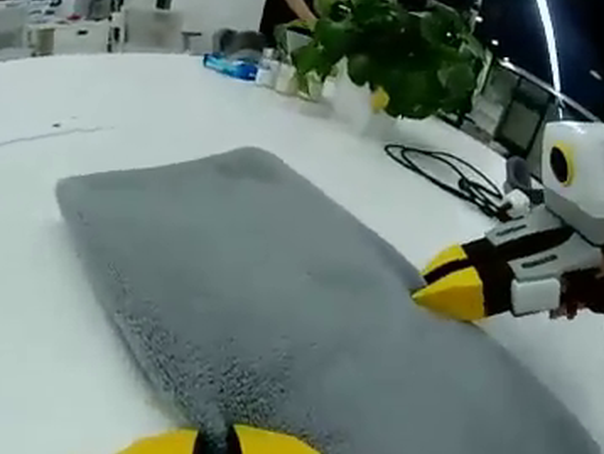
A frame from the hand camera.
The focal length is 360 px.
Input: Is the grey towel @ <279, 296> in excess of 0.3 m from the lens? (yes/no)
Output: No
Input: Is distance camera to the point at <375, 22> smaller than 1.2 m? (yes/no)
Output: Yes
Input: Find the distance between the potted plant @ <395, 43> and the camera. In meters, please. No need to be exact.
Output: About 0.53 m
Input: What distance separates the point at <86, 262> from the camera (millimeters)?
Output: About 151 mm
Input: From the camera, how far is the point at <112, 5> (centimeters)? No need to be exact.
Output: About 249 cm
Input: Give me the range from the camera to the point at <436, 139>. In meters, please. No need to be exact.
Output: About 0.93 m
